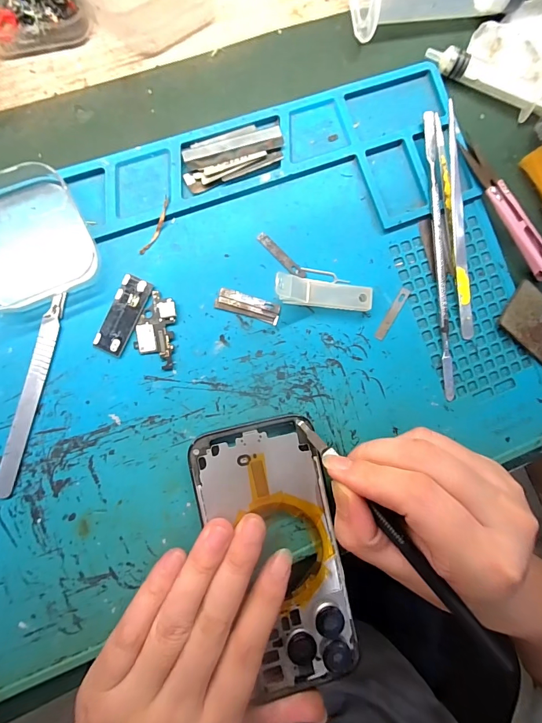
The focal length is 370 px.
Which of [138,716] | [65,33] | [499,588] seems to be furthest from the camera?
[65,33]

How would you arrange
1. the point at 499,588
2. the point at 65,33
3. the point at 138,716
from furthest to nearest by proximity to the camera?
the point at 65,33 → the point at 138,716 → the point at 499,588

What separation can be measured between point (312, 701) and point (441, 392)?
7.34 inches

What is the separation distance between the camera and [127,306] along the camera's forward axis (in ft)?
0.656

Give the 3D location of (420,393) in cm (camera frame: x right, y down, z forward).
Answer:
(9.1, 1.9, 22.3)

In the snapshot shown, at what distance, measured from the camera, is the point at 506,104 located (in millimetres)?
236

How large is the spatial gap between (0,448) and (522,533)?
25.4 cm

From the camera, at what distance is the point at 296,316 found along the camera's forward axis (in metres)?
0.214

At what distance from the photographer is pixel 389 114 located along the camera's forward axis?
0.737ft

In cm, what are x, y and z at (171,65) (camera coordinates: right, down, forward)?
(-5.7, -17.1, 21.1)

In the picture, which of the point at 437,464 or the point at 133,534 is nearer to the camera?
the point at 437,464

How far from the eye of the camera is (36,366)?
0.193 meters

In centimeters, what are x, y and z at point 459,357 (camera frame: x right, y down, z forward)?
(11.7, -0.2, 22.7)

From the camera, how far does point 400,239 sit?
8.81 inches

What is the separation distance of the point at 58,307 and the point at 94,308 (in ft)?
0.059

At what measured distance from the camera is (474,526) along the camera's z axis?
154 millimetres

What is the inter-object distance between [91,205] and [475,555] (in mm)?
250

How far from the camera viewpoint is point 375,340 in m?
0.220

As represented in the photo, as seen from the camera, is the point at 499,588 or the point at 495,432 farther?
the point at 495,432

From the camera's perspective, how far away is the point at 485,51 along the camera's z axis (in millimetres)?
228

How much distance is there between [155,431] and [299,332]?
3.91 inches

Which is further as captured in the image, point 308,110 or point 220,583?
point 308,110

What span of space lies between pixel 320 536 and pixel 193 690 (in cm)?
9.3
